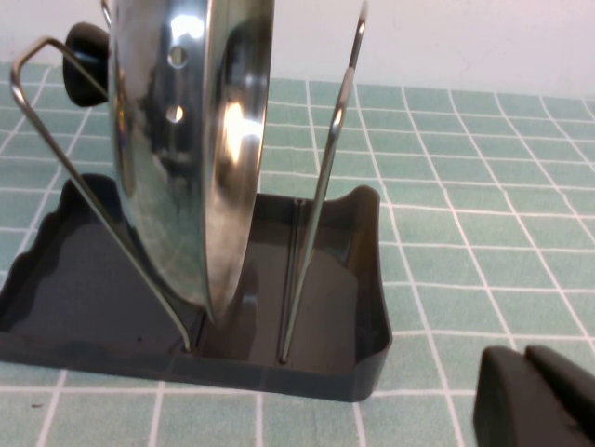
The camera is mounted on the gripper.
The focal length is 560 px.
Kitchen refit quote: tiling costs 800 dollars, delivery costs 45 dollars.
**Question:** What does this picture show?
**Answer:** It shows a shiny metal lid propped upright in a dark holder with metal wires on a green tiled surface.

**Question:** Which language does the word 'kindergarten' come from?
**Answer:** German

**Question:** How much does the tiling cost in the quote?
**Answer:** 800 dollars

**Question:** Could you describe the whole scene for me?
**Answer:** A shiny metal lid with a dark knob stands upright in a dark tray fitted with bent metal wires. The tray sits on a surface of pale green tiles with light grout lines, with a plain pale wall behind. A dark, blurry shape, probably part of the gripper, pokes in at the bottom right corner.

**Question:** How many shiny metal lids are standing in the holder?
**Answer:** Just one

**Question:** Please compute the straight-line distance between the spot at (498, 303) and the dark grey rack at (112, 308). I need it in cm.
**Answer:** Approximately 24.0 centimetres

**Question:** Where along the depth axis is the spot at (543, 207), counting from the camera (cm)?
**Answer:** Approximately 45.5 centimetres

